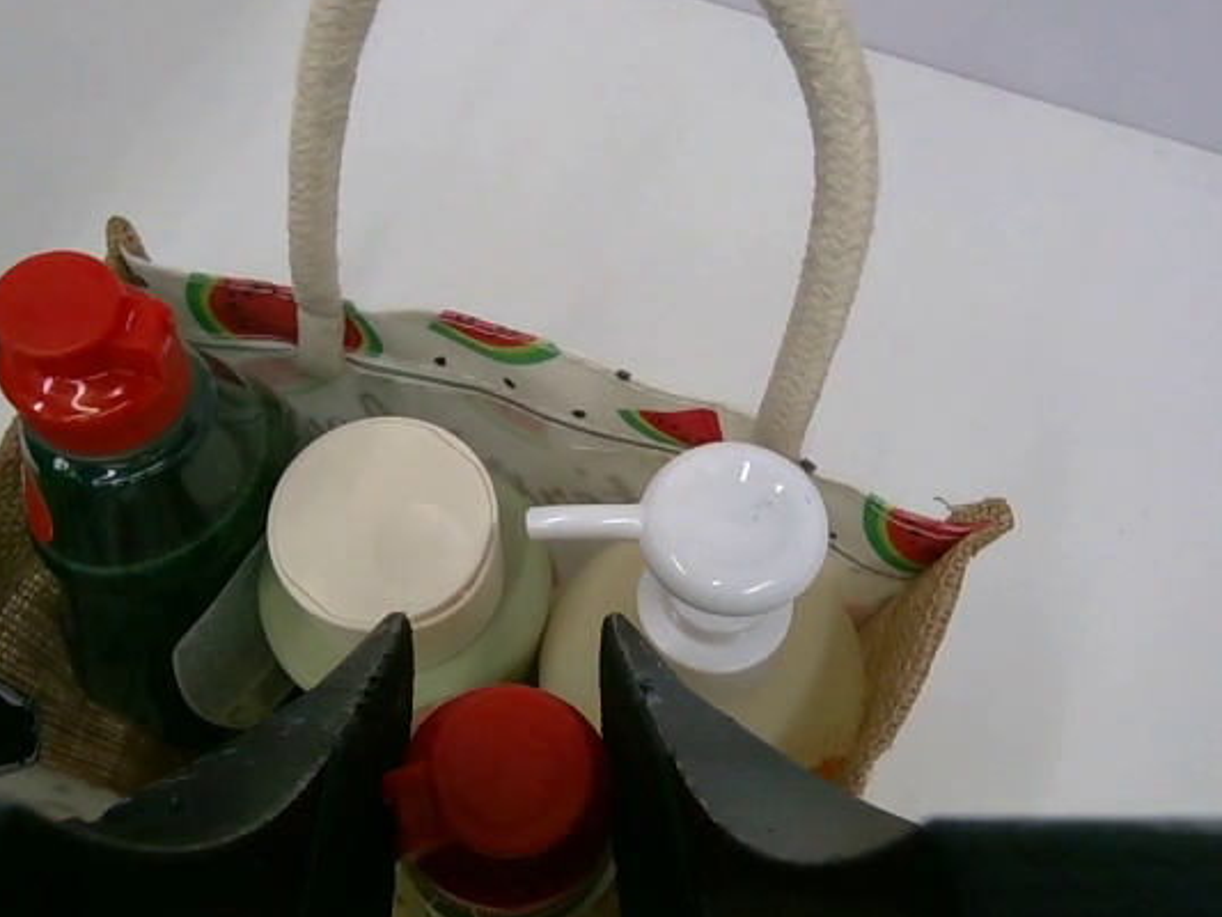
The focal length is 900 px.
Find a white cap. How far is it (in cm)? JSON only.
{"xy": [730, 526], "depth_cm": 14.3}
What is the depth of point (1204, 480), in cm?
36.8
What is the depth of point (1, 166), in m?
0.424
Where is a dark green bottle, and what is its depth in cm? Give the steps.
Location: (154, 457)
Edge pixels: (29, 519), (283, 467)
Size in the image = sqrt((283 - 29)^2 + (519 - 467)^2) = 259 px
Real size ≈ 5.0 cm
Distance from the camera = focal length * real size / size in the image = 900 * 5.0 / 259 = 17.4 cm
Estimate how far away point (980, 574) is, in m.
0.346
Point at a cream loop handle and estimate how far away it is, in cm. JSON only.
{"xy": [842, 150], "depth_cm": 13.7}
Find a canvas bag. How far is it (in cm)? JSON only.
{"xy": [578, 429], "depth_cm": 21.5}
